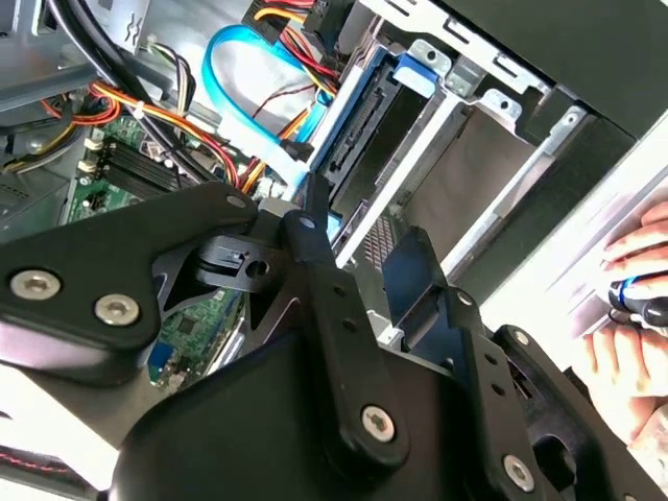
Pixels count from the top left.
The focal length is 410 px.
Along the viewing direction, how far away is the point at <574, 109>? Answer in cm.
Approximately 15.5 cm.
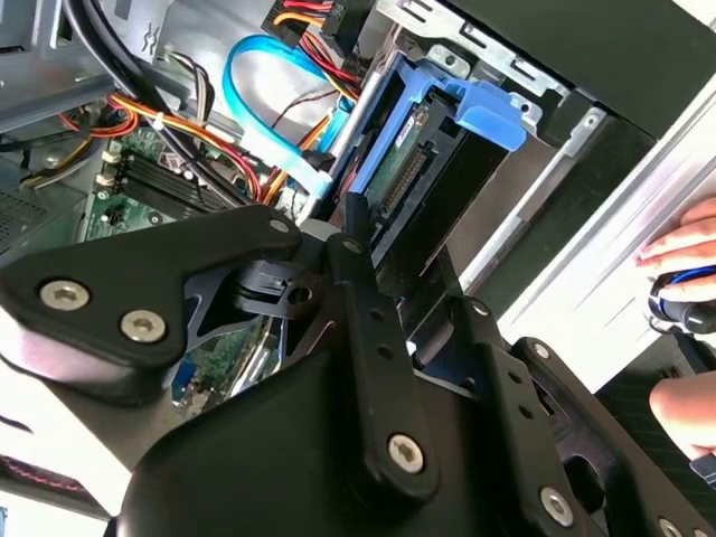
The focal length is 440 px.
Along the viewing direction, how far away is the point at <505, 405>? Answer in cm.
Approximately 8.5 cm.
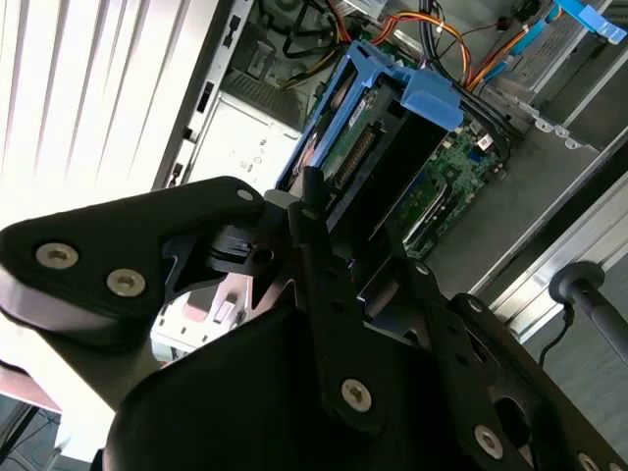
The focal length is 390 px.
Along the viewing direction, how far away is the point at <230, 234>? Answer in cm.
Approximately 10.7 cm.
